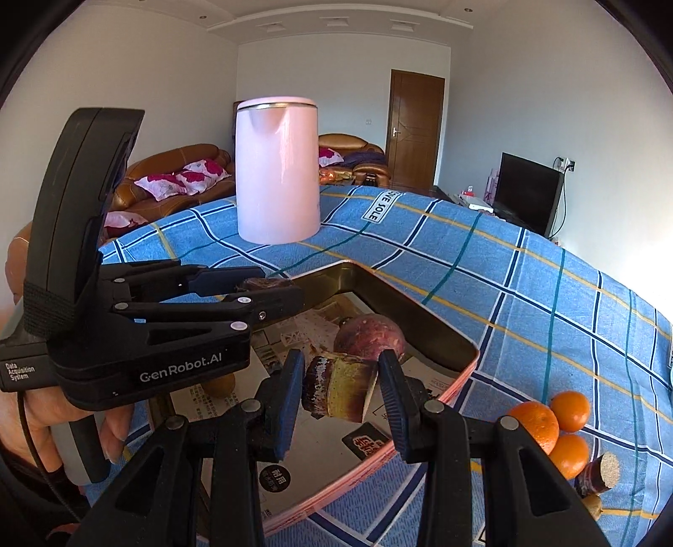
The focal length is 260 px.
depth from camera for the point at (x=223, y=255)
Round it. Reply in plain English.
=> Around 1 ft.
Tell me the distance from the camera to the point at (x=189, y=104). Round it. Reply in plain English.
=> About 8 ft from the camera.
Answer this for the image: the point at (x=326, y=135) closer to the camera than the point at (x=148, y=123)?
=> No.
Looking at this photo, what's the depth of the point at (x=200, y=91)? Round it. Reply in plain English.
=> Estimated at 8 ft.
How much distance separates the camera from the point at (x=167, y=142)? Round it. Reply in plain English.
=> 7 ft.
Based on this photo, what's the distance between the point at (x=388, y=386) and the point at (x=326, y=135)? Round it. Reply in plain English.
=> Just about 13 ft.
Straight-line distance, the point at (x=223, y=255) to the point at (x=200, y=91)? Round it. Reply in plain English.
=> Somewhere around 13 ft.
